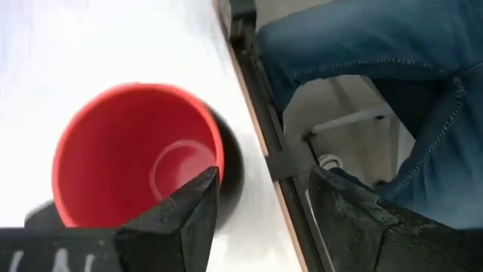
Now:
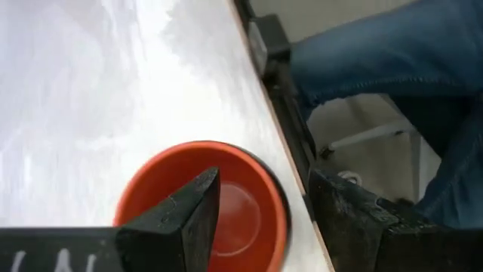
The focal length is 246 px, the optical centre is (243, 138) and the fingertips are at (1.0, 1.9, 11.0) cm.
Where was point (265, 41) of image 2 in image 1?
[230, 2]
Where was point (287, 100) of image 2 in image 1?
[253, 64]
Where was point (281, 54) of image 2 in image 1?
[245, 14]
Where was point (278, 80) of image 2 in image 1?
[245, 44]
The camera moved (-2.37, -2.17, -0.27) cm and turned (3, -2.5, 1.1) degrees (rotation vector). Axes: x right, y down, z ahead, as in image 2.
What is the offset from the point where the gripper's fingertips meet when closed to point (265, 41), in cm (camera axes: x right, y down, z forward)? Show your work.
Same point in image 1: (230, 2)
Lens distortion: small
Corrected for the turn = (230, 2) rotated by (-3, 2.5, -1.1) degrees = (239, 19)
Parallax in x = 239 - 265 = -26 px
Pixels from centre = 239 - 243 = -4 px
Depth = (focal length × move right - pixels from centre × move ahead) / parallax = (246 × (-2.37) - (-4) × (-0.27)) / (-26) = (-583.02 - 1.08) / (-26) = -584.1 / (-26) = 22.5 cm
Right of the camera = (x - centre x) × depth / focal length = (265 - 243) × 22.5 / 246 = 2.0 cm
Down from the camera = (y - centre y) × depth / focal length = (41 - 138) × 22.5 / 246 = -8.9 cm
From the fingertips = (right, down, depth) - fingertips = (2.0, -8.9, 22.5) - (1.0, 1.9, 11.0) = (1.0, -10.8, 11.5) cm
Between the fingers? no
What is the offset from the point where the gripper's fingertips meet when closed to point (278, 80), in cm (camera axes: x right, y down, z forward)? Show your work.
Same point in image 1: (245, 44)
Lens distortion: small
Corrected for the turn = (245, 44) rotated by (-3, 2.5, -1.1) degrees = (254, 58)
Parallax in x = 254 - 278 = -24 px
Pixels from centre = 254 - 243 = 11 px
Depth = (focal length × move right - pixels from centre × move ahead) / parallax = (246 × (-2.37) - 11 × (-0.27)) / (-24) = (-583.02 - (-2.97)) / (-24) = -580.05 / (-24) = 24.2 cm
Right of the camera = (x - centre x) × depth / focal length = (278 - 243) × 24.2 / 246 = 3.4 cm
Down from the camera = (y - centre y) × depth / focal length = (80 - 138) × 24.2 / 246 = -5.7 cm
From the fingertips = (right, down, depth) - fingertips = (3.4, -5.7, 24.2) - (1.0, 1.9, 11.0) = (2.4, -7.6, 13.2) cm
Between the fingers? no
